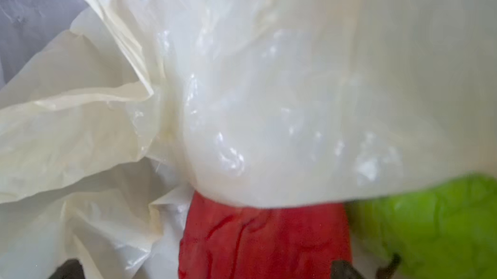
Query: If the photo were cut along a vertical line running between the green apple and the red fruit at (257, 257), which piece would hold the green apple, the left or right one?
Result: right
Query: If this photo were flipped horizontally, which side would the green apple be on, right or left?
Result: left
